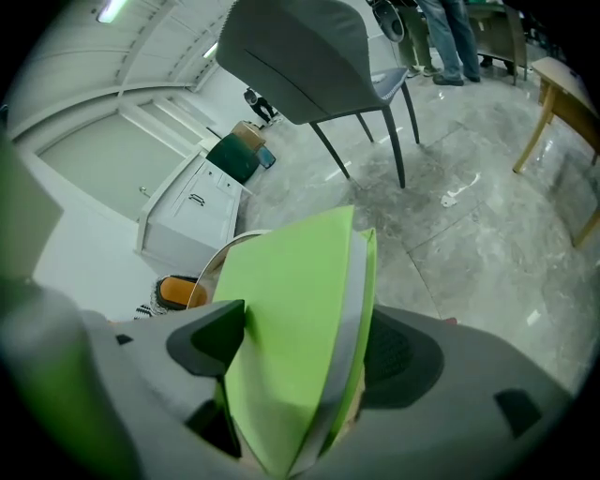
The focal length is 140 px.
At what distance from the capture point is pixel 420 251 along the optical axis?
434mm

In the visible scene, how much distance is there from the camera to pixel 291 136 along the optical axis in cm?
183.8

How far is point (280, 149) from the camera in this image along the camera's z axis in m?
1.806

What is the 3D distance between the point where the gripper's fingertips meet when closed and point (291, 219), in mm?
888

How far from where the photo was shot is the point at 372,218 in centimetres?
61.0

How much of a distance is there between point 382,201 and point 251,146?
2.982 metres

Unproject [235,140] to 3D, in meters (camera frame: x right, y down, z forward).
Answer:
(-0.866, -1.303, 1.612)

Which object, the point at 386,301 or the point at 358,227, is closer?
the point at 386,301

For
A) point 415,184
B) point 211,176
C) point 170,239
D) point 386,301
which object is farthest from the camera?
point 211,176

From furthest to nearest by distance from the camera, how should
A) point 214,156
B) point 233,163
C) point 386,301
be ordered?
point 233,163 > point 214,156 > point 386,301

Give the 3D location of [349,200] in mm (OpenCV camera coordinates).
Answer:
(269, -196, 735)

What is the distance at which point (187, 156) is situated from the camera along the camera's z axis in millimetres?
1823

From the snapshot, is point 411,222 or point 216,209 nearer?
point 411,222

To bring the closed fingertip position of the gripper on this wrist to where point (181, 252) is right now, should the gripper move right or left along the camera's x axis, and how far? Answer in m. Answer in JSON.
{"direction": "left", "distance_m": 0.860}

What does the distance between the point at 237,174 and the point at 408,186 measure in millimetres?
2150

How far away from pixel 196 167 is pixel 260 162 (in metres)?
0.817

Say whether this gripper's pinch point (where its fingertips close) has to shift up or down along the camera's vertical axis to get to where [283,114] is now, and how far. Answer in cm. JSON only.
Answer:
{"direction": "up", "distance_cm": 55.9}

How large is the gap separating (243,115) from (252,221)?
4.133m

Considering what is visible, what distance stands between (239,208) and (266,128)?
10.657ft

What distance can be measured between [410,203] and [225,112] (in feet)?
16.431

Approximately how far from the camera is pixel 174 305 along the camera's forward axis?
1.368 ft

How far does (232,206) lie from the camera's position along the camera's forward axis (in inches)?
50.12

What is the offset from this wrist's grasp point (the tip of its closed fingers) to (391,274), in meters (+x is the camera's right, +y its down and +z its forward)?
(0.354, 0.092, 0.367)

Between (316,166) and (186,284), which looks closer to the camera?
(186,284)

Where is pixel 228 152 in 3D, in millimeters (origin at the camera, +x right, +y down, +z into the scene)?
(-953, -1120, 1616)

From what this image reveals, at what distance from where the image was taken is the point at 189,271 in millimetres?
1051

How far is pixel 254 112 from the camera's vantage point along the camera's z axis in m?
3.127
